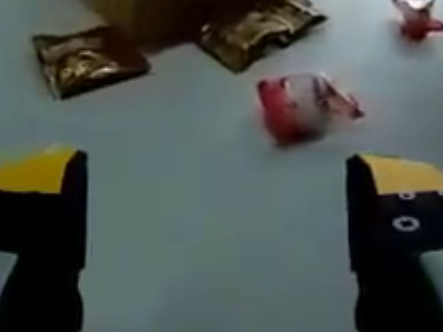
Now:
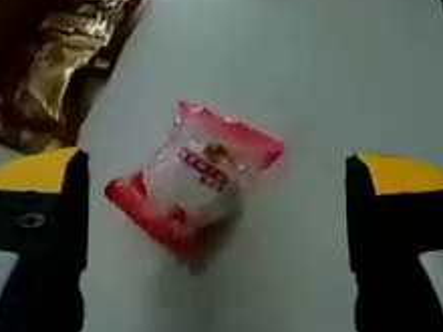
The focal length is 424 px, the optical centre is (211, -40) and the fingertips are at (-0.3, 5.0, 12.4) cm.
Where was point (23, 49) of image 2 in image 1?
[239, 9]
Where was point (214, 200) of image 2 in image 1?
[316, 114]
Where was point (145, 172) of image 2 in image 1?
[289, 78]
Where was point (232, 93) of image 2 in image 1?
[351, 86]
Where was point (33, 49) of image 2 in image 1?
[246, 11]
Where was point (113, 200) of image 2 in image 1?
[259, 89]
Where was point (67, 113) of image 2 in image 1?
[251, 51]
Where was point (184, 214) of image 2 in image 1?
[295, 109]
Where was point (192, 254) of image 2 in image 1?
[285, 137]
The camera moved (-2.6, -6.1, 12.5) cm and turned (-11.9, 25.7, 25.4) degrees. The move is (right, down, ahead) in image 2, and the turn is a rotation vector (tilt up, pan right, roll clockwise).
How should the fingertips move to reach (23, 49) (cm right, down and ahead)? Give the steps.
Match in image 1: (239, 9)
Lens distortion: too large to triangulate
Depth by eye ≈ 22.6 cm
Right of the camera ≈ -11.0 cm
Down from the camera ≈ 5.2 cm
From the fingertips = (right, down, depth) - fingertips = (-11.0, 5.2, 22.6) - (-0.3, 5.0, 12.4) = (-10.7, 0.2, 10.2) cm
Would closing now pinch that exact spot? no
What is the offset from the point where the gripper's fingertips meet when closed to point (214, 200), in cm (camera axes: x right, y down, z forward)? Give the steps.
Match in image 1: (316, 114)
Lens distortion: too large to triangulate
Depth by eye ≈ 14.2 cm
Right of the camera ≈ 0.1 cm
Down from the camera ≈ 9.1 cm
From the fingertips = (right, down, depth) - fingertips = (0.1, 9.1, 14.2) - (-0.3, 5.0, 12.4) = (0.4, 4.1, 1.8) cm
Would closing now pinch that exact spot? no
